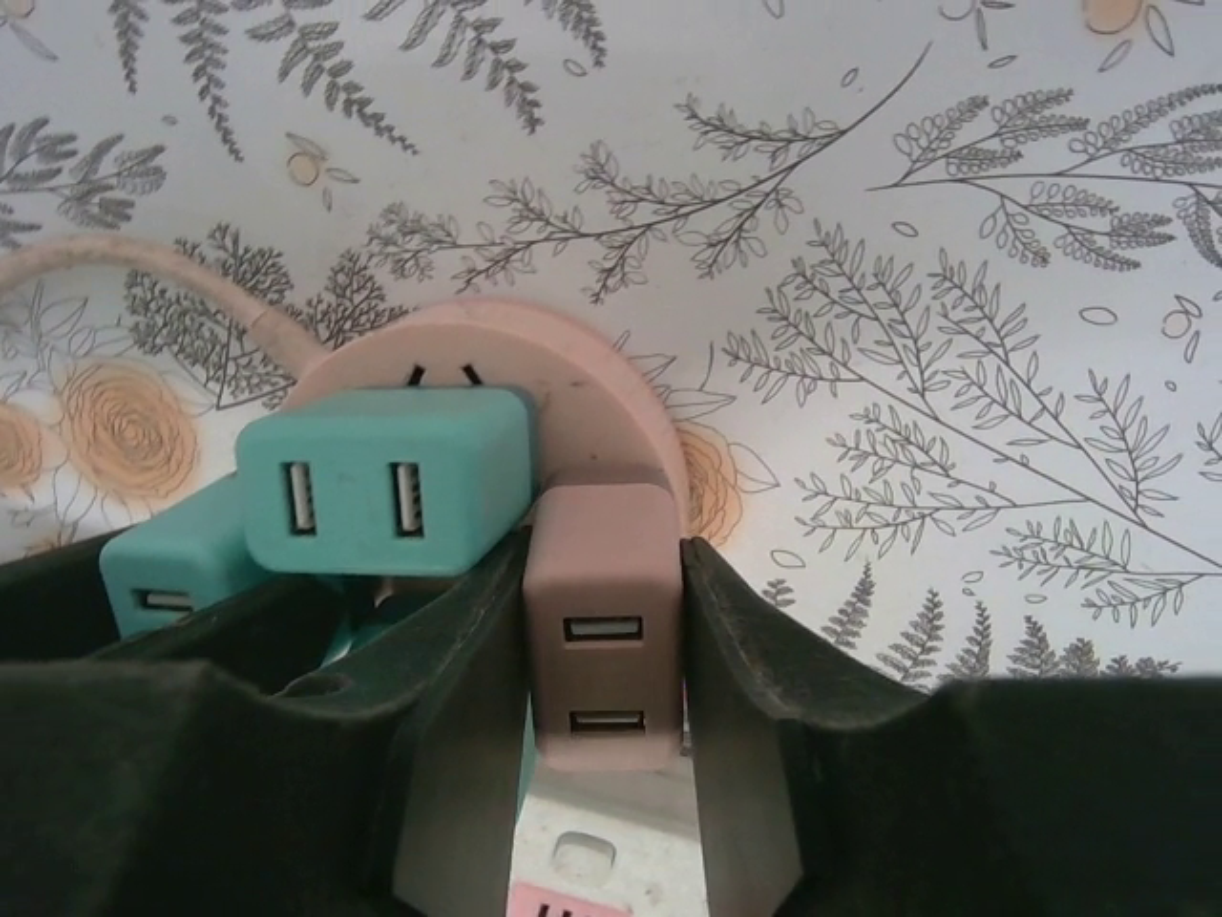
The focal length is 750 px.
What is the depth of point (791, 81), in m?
0.158
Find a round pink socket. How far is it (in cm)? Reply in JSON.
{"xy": [600, 419], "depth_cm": 15.6}
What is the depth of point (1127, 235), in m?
0.160
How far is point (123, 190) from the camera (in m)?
0.183
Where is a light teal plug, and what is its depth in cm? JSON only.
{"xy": [371, 482], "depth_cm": 11.7}
